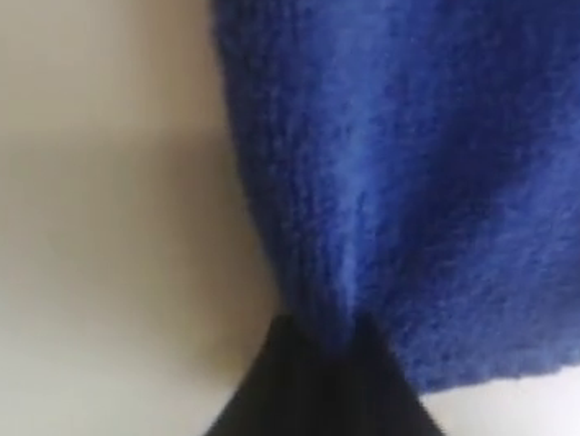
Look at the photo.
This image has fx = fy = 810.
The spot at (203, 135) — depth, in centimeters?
10.5
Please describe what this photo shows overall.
A fuzzy blue cloth fills much of the right side, in front of a plain cream-coloured background. Two dark gripper tips meet at its lower part, near the bottom of the photo. The picture is a blurry close-up.
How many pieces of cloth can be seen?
There is one piece of cloth in view.
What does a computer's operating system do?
It manages the computer's hardware and lets other programs run on it.
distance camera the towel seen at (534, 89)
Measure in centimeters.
11.1
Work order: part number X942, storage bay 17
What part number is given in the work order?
X942
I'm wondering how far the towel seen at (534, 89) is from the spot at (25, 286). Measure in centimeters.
7.4
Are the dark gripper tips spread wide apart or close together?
They are close together, meeting at the fabric.
